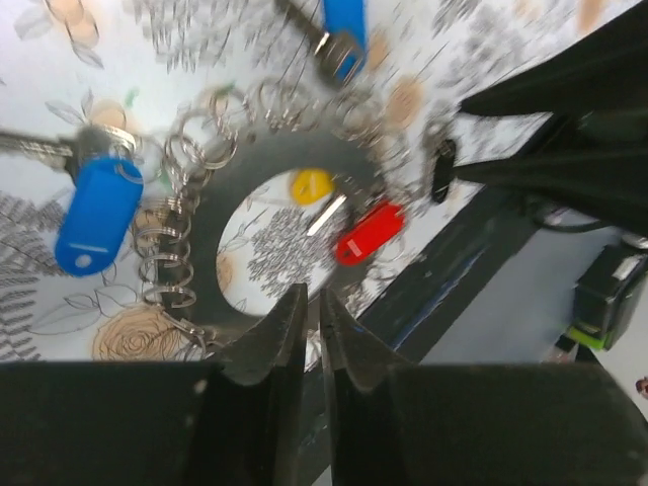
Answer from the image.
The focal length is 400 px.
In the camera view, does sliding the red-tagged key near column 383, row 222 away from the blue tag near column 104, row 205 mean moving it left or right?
Right
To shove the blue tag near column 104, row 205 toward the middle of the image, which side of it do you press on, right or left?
Left
